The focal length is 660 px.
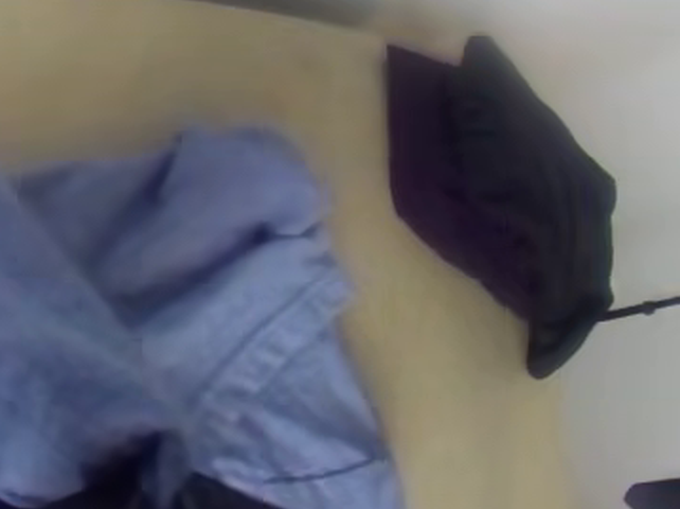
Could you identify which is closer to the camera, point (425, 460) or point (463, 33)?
point (425, 460)

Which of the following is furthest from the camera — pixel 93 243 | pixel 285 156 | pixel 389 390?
pixel 389 390

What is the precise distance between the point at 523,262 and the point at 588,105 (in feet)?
4.92

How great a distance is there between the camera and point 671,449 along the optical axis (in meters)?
1.59

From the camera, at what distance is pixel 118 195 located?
0.28m

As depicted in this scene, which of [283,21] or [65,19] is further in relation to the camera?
[283,21]

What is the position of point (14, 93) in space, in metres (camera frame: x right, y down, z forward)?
(-0.145, -0.078, 0.268)

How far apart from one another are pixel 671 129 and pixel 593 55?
0.42 m

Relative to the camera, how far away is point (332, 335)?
0.35 m

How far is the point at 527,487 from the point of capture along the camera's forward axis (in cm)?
58.7

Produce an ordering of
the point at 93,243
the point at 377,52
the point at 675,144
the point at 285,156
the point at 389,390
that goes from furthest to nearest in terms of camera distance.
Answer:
the point at 675,144 → the point at 377,52 → the point at 389,390 → the point at 285,156 → the point at 93,243

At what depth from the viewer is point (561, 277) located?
1.832 ft

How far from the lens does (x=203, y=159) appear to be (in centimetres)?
30.5

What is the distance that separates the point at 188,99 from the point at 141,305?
0.452 ft

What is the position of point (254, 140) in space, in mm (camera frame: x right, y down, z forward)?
(-42, -58, 327)

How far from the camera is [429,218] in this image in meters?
0.50

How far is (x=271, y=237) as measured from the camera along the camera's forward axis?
1.081ft

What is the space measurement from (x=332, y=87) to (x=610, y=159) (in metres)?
1.61

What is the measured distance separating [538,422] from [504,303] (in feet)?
0.43

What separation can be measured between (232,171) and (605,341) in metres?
1.60

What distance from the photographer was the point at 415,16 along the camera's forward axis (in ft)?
2.90

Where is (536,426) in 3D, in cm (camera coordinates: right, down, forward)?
(20.7, 16.5, 62.8)

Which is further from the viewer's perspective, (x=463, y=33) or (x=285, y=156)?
(x=463, y=33)
